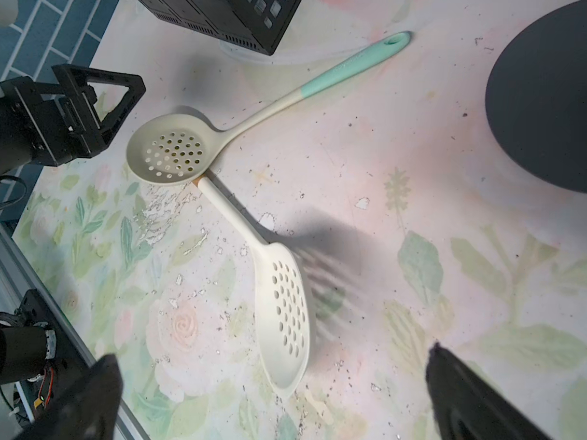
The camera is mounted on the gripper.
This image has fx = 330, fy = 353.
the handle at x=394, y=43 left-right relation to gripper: Right
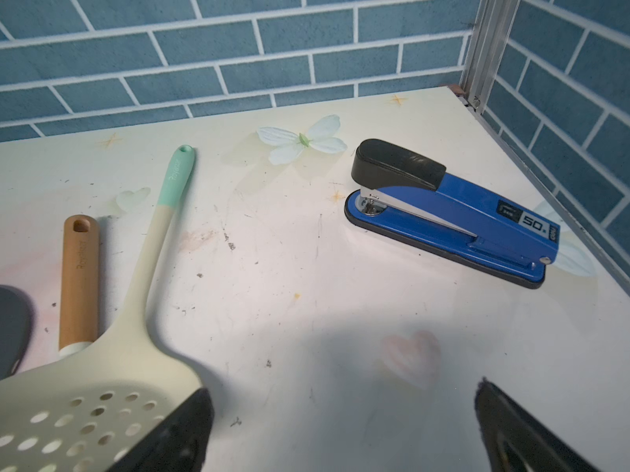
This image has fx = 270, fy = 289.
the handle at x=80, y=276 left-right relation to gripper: Left
